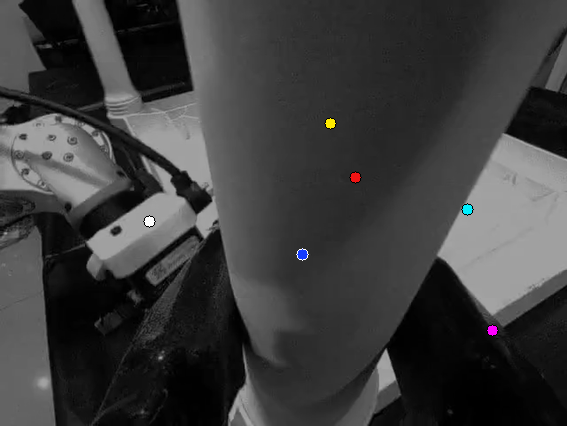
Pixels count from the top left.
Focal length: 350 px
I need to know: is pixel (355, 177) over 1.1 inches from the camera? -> Yes.
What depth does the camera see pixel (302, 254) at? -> 2.2 inches.
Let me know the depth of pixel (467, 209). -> 12.7 inches.
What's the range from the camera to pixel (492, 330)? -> 2.7 inches.
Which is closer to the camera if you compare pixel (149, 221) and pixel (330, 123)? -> Pixel (330, 123).
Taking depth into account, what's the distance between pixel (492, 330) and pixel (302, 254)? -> 1.7 inches.
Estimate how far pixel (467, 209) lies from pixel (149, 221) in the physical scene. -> 10.9 inches.
